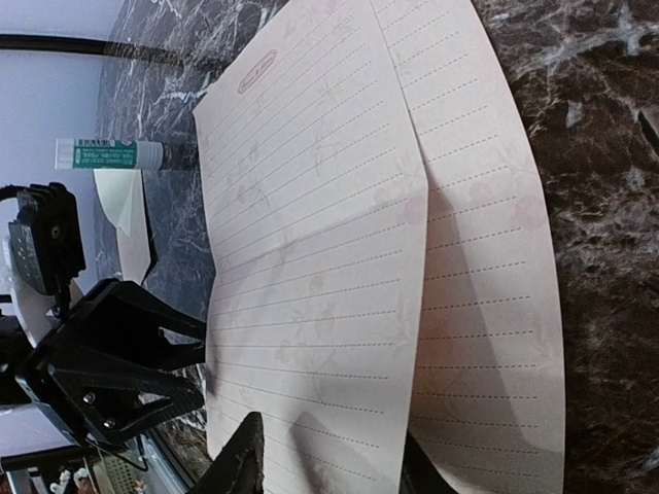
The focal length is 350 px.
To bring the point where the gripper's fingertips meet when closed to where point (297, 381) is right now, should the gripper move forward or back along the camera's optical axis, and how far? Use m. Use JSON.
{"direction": "forward", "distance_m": 0.023}

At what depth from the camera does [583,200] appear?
6.3 centimetres

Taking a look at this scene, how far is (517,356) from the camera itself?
7.3 centimetres

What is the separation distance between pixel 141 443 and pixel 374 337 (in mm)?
609

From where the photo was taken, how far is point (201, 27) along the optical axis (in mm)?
205

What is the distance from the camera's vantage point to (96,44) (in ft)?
2.157

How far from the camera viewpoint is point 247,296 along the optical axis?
0.159 m

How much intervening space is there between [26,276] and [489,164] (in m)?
0.205

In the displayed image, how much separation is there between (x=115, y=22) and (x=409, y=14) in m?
0.754

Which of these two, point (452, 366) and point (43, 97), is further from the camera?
point (43, 97)

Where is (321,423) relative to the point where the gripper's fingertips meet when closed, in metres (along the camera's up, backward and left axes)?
(-0.003, -0.008, 0.000)

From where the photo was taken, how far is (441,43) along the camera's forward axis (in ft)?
0.278

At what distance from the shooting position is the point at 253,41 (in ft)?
0.510

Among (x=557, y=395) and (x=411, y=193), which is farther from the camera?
(x=411, y=193)

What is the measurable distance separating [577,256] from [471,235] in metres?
0.028

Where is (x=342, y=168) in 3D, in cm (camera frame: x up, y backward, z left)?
(2.7, -11.7, -0.8)

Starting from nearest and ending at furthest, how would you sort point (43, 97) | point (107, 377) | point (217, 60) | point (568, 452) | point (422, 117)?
point (568, 452) < point (422, 117) < point (107, 377) < point (217, 60) < point (43, 97)

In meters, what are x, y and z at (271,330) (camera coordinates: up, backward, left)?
(-0.033, -0.139, 0.020)

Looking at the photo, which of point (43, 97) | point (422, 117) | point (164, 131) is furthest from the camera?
point (43, 97)

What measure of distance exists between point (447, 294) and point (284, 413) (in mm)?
72

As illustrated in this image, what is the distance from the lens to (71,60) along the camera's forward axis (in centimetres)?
64.0

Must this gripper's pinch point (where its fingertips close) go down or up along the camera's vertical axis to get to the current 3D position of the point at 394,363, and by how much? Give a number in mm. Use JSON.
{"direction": "up", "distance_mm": 21}

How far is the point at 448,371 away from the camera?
9.0 cm

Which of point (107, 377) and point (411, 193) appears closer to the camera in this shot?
point (411, 193)

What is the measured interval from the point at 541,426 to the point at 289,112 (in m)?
0.138

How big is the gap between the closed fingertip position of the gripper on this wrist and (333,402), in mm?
9

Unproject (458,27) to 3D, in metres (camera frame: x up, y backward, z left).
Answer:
(0.061, -0.080, -0.039)
